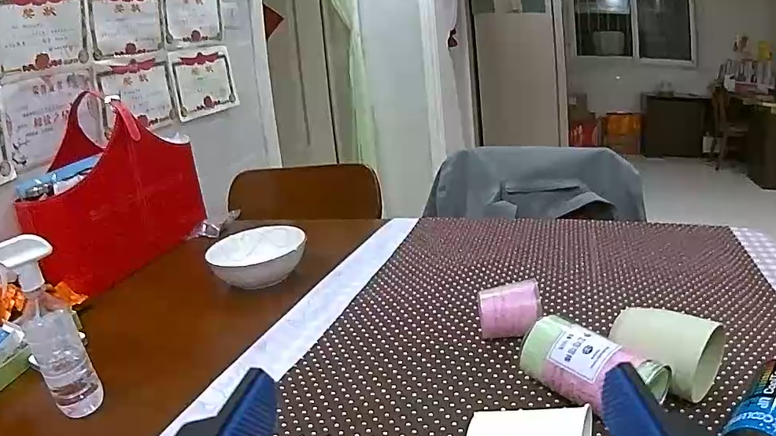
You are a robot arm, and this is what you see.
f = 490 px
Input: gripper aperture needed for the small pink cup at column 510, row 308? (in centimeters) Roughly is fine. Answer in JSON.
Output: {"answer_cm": 7}
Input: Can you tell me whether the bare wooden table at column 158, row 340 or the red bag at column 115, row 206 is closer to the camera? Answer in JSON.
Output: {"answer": "bare wooden table"}
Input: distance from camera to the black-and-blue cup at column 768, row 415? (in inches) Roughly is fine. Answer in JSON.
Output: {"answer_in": 11}
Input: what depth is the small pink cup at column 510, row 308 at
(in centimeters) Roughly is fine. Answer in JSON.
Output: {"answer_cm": 52}
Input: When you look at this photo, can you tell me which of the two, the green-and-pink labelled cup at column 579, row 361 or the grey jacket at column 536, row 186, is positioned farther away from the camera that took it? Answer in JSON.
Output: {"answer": "grey jacket"}
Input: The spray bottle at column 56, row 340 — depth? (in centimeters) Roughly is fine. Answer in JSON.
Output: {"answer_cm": 40}
